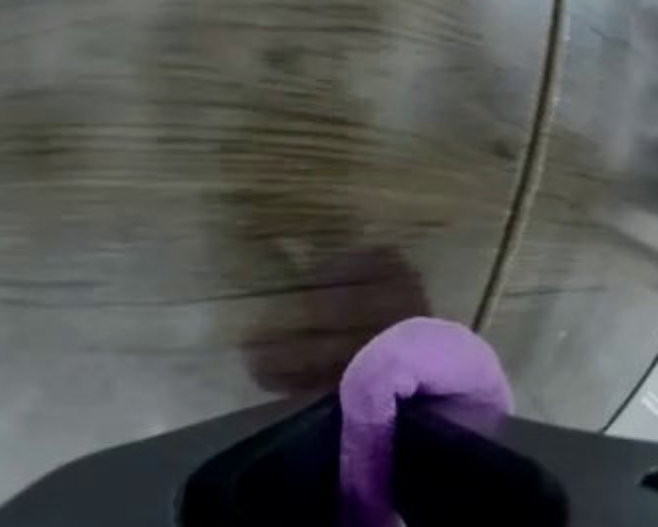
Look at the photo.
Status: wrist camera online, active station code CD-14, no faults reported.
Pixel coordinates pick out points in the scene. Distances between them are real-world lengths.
Input: What's the as-the-crow-flies distance from the spot at (x=162, y=120) to the spot at (x=257, y=160)? Use a full sentence.
Output: The spot at (x=257, y=160) lies at a distance from the spot at (x=162, y=120) of about 2.8 centimeters.
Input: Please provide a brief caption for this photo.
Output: Soft item at a gripper above a wood-grain surface
Input: Please estimate how far the point seen at (x=426, y=364) lies from the spot at (x=545, y=80). Use a full sentence.
Output: The point seen at (x=426, y=364) and the spot at (x=545, y=80) are 10.9 centimeters apart.
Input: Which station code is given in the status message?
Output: The station code given is CD-14.
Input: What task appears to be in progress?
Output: The gripper appears to be picking up or carrying a soft purple object above a wood-grain surface.
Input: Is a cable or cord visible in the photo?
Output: Yes, a cord runs across the surface on the right side.
